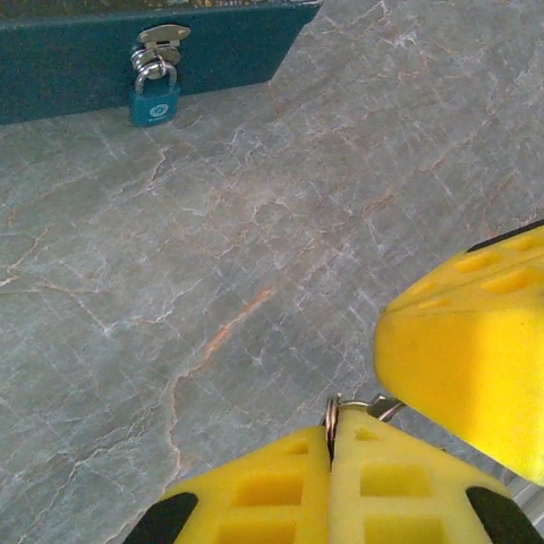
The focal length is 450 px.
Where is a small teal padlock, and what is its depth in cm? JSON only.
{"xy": [154, 96], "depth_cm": 22.2}
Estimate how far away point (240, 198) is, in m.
0.26
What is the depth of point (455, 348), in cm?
8.1
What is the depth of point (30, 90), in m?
0.19
